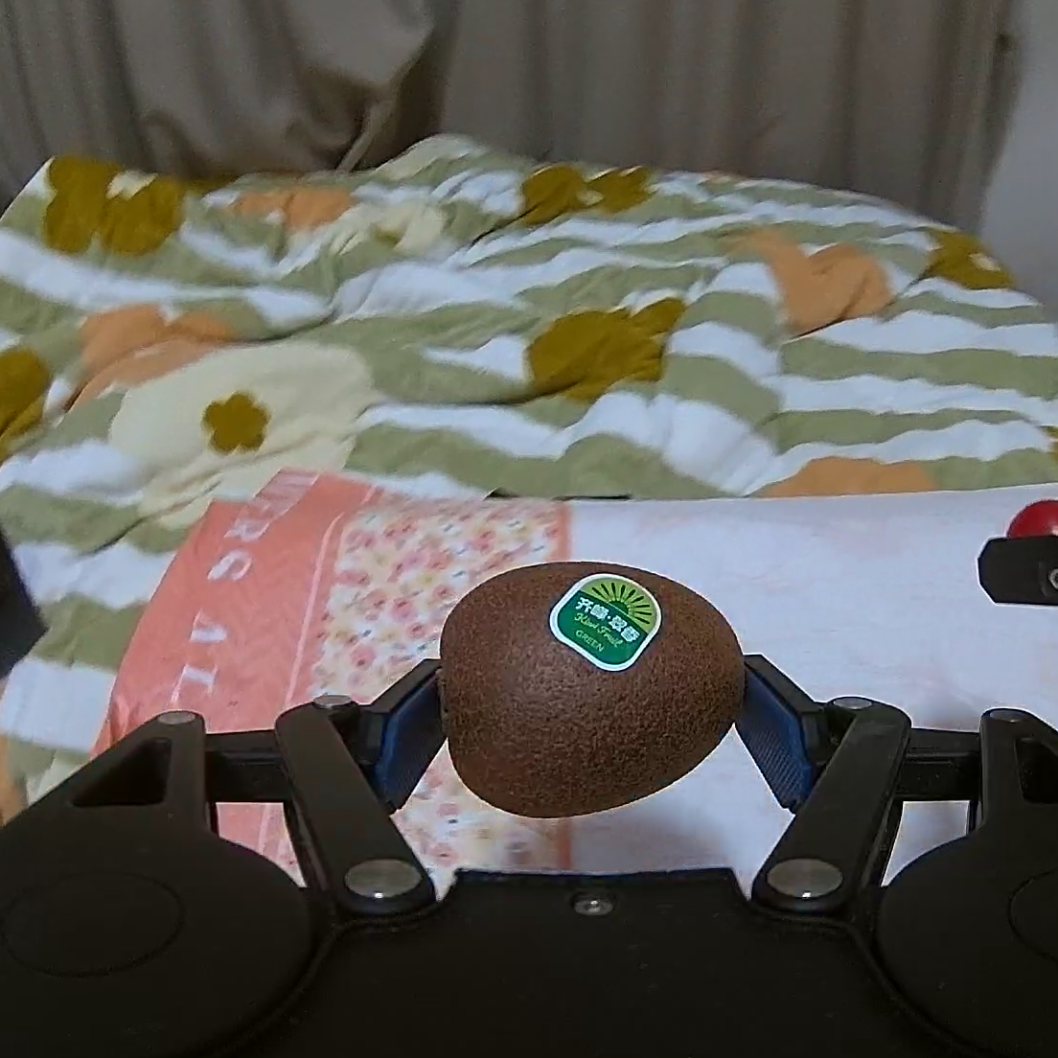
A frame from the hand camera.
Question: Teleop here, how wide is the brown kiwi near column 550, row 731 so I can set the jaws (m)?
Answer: My estimate is 0.057 m.

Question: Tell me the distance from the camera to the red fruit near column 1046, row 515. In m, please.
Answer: I'd estimate 0.176 m.

